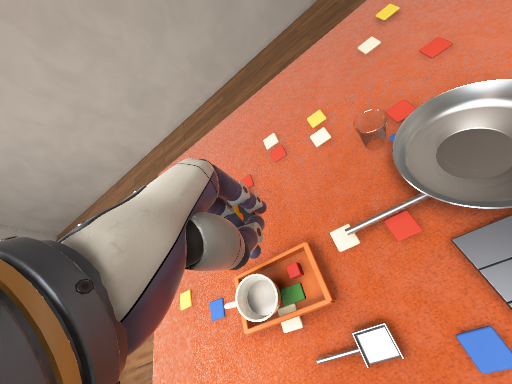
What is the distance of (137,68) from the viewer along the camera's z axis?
2.393m

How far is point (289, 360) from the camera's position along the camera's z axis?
455mm

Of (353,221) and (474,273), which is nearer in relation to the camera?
(474,273)

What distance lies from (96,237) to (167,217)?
2.4 cm

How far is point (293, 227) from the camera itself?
1.879 feet

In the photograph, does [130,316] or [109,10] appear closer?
[130,316]

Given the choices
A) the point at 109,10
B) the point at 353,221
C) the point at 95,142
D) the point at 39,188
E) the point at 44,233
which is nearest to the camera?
the point at 353,221

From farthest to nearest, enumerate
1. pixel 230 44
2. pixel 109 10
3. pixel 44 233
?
pixel 44 233
pixel 230 44
pixel 109 10

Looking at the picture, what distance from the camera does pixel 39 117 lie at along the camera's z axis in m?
2.523

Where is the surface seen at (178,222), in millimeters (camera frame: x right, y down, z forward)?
(-32, 13, 89)

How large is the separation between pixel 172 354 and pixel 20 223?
4938 mm

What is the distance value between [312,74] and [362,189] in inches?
19.46

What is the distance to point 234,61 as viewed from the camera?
2590 mm

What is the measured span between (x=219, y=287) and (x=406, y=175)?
1.822 ft

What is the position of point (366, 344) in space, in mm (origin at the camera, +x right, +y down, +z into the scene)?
(201, 277, 387)

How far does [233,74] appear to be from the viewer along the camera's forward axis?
2.703m

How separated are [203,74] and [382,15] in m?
2.369

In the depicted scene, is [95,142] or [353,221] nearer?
[353,221]

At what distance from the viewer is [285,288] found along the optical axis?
0.505 m

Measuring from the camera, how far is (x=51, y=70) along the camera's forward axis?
2216 mm

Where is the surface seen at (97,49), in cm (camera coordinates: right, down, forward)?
(-162.0, -145.6, 218.0)

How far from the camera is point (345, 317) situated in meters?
0.430

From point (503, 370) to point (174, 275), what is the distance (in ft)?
1.620
